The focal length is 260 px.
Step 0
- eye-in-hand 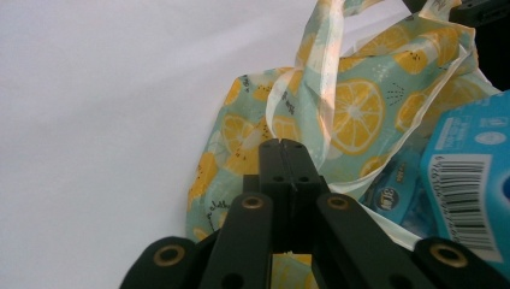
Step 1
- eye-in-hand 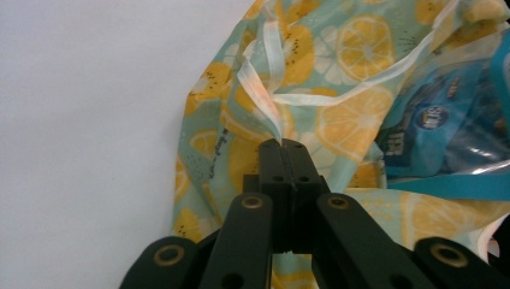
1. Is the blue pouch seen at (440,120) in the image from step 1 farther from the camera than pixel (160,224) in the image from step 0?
No.
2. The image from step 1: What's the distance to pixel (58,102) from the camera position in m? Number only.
0.154
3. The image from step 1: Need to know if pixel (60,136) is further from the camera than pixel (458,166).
Yes.
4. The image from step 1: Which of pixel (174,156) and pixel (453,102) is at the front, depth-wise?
pixel (453,102)
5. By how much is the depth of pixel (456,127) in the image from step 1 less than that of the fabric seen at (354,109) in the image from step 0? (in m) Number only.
0.028
